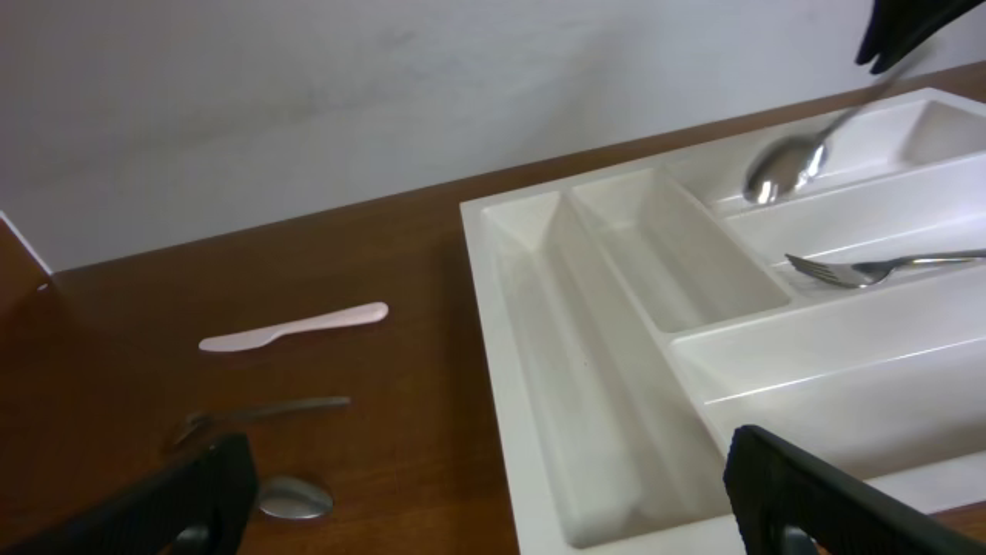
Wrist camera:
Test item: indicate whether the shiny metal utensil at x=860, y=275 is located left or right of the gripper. right
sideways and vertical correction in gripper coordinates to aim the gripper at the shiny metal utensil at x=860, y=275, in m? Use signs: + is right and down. (0.249, 0.074)
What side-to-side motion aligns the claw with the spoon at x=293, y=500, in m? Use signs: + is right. -0.113
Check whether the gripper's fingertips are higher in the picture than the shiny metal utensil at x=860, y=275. no
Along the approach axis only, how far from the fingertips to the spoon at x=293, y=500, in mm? 125
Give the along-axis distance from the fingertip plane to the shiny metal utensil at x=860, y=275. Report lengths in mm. 233
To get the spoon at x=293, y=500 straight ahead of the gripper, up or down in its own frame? down
